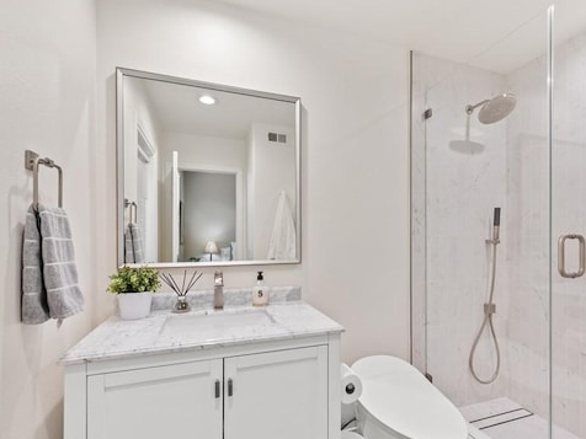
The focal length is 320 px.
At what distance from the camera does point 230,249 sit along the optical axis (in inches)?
67.5

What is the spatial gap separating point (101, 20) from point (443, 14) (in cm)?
172

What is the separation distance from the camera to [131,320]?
1.43 m

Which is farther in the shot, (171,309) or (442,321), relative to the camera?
(442,321)

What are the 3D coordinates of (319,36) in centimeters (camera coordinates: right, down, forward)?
(17, -106, 191)

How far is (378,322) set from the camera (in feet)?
6.24

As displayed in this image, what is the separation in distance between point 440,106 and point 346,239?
3.47 feet

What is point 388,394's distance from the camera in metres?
1.62

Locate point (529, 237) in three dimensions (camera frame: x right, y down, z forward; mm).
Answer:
(1511, 117, 1902)

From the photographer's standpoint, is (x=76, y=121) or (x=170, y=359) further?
(x=76, y=121)

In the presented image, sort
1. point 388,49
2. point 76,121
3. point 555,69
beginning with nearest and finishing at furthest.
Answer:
point 76,121 → point 555,69 → point 388,49

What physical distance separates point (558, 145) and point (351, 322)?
5.10 feet

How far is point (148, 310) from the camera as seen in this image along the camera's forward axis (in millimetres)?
1476

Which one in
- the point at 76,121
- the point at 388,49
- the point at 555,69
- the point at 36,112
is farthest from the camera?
the point at 388,49

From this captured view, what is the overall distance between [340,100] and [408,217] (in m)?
0.83

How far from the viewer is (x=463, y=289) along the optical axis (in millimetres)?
1972

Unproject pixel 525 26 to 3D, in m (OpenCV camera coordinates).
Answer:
(1.29, -1.07, 1.71)

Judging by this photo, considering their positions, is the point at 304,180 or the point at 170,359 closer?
the point at 170,359

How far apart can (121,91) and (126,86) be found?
0.12ft

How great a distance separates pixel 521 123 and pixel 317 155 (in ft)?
4.10

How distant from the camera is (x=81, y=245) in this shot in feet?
4.58

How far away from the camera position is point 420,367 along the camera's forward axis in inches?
76.3

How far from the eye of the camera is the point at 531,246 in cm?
190
